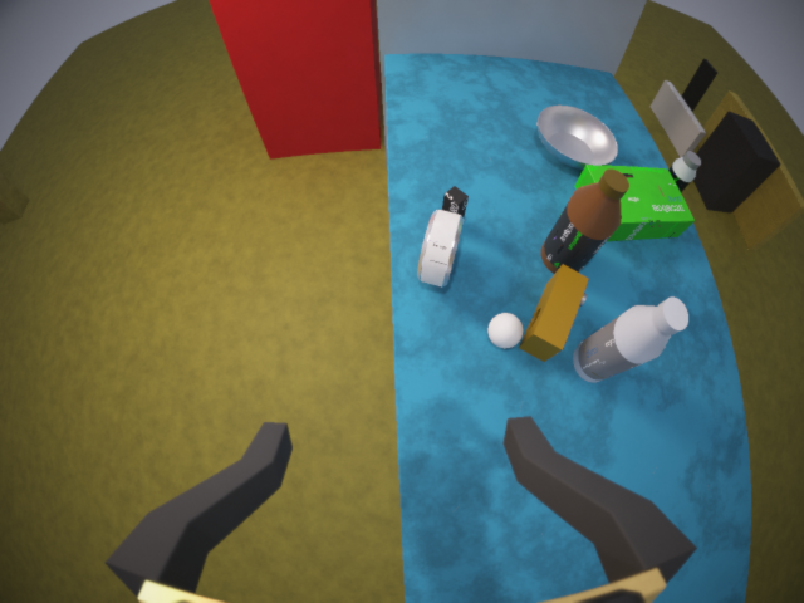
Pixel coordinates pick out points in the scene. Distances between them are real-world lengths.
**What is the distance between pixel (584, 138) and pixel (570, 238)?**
29.1 cm.

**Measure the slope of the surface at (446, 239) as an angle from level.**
16 deg.

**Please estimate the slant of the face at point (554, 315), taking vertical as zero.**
90 deg.

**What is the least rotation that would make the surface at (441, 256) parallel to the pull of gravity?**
48 deg.

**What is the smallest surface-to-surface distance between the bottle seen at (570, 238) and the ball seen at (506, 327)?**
9.4 cm.

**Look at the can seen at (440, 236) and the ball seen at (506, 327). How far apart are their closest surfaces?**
6.4 cm.

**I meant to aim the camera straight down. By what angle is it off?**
22 deg.

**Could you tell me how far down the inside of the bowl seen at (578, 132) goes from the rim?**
3.9 cm.

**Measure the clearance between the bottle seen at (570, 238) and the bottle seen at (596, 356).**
8.5 cm.

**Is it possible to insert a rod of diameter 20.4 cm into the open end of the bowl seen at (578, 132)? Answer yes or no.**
No.

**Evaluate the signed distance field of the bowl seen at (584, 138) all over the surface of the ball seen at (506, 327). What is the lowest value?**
26.4 cm.

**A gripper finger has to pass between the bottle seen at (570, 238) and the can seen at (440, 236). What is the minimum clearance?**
11.2 cm.

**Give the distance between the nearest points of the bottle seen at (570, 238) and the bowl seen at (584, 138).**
11.4 cm.

